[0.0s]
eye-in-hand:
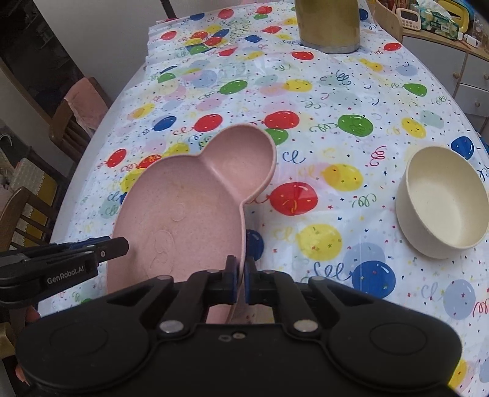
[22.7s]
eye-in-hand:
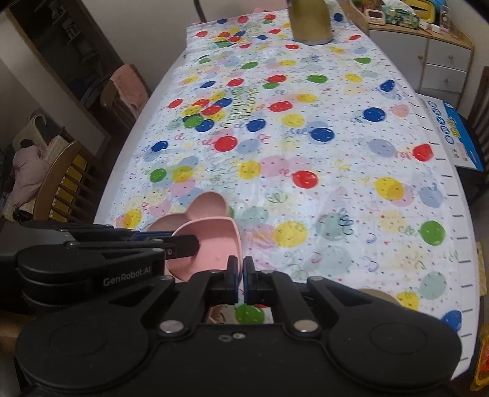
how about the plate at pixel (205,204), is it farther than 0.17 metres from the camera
Yes.
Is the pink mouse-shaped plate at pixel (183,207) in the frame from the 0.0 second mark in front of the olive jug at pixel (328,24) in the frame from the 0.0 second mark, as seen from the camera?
Yes.
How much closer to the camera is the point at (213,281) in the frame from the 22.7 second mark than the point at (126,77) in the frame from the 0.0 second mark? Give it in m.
0.751 metres.
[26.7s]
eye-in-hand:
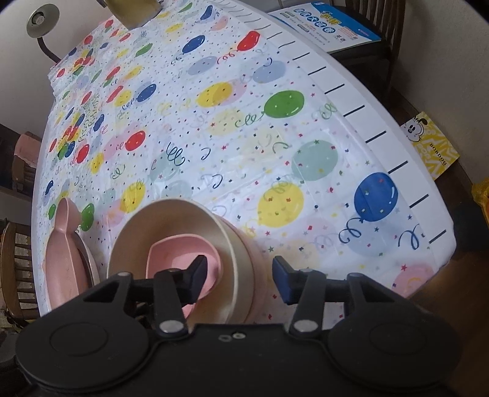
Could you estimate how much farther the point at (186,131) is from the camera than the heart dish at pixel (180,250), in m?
Approximately 0.116 metres.
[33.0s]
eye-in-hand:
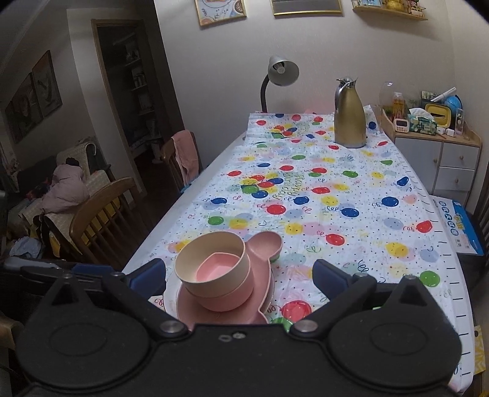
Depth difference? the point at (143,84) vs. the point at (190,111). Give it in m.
Approximately 1.385 metres.
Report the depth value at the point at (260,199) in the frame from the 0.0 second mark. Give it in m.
Approximately 0.253 metres.
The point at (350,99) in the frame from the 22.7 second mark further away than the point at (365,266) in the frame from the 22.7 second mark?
Yes.
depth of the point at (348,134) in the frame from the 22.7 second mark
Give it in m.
Approximately 0.378 metres.
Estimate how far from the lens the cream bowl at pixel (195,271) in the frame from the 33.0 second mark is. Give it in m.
Approximately 0.364 metres.
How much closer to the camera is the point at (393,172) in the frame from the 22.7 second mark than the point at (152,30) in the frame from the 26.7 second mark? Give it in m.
0.138 metres.
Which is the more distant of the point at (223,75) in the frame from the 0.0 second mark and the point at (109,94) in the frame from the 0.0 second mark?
The point at (109,94) in the frame from the 0.0 second mark.
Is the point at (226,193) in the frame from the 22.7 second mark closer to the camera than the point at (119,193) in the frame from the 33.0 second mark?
Yes.
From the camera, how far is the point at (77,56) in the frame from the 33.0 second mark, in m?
Approximately 1.368 metres.
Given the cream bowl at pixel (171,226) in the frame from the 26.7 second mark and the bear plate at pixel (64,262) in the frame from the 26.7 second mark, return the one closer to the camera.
The cream bowl.
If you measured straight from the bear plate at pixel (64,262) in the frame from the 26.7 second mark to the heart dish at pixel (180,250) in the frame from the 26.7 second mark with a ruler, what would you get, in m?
Approximately 0.288 metres.
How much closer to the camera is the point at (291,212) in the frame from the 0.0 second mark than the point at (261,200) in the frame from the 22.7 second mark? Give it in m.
0.131 metres.
